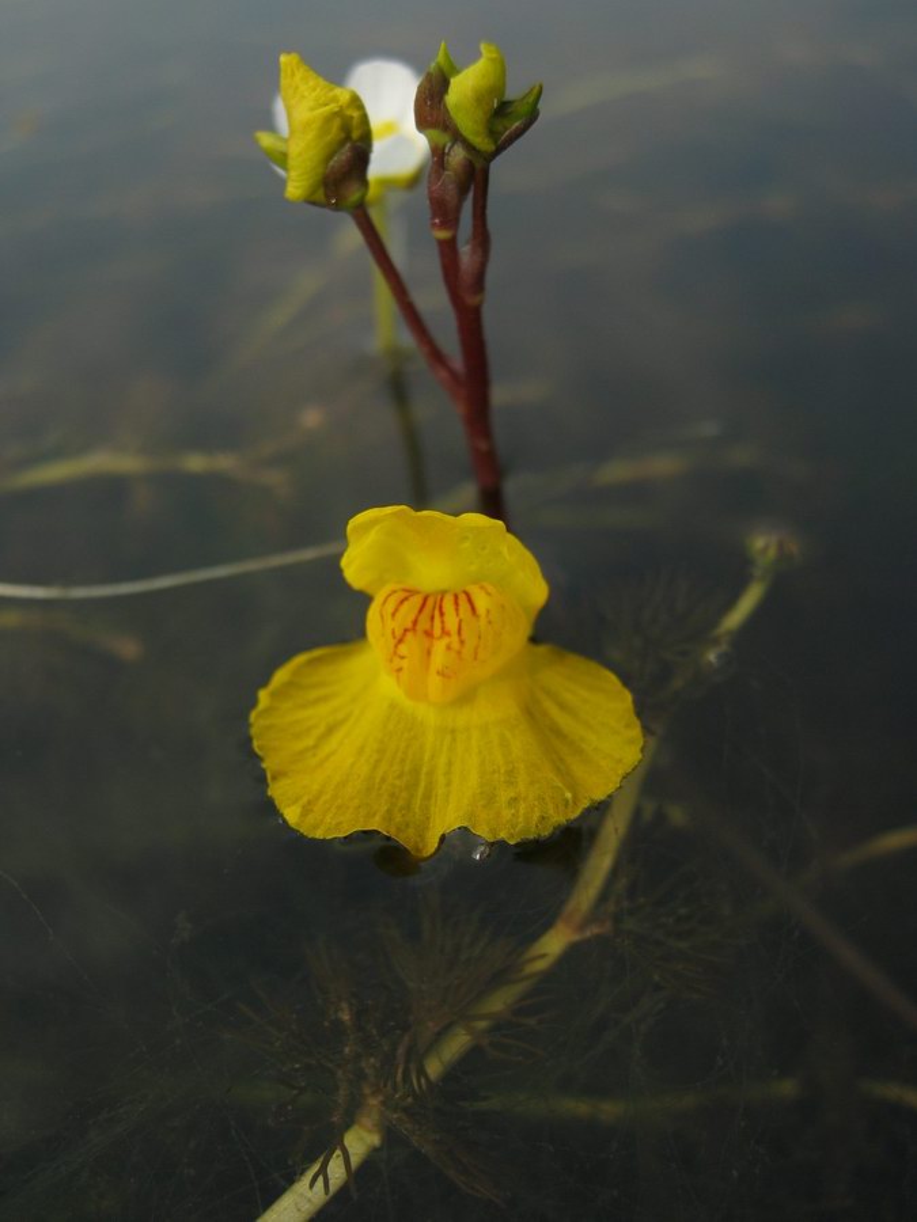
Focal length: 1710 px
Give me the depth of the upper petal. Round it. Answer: about 8cm
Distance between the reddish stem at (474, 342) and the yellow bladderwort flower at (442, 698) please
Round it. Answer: about 2cm
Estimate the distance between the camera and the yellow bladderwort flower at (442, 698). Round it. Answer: about 8cm
